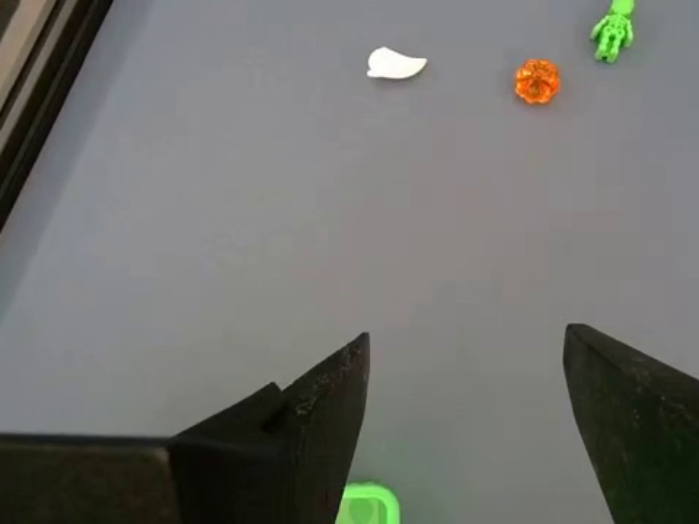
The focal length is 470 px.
From this photo, how wide is the orange pumpkin seen at (536,73)? [inches]

0.9 in.

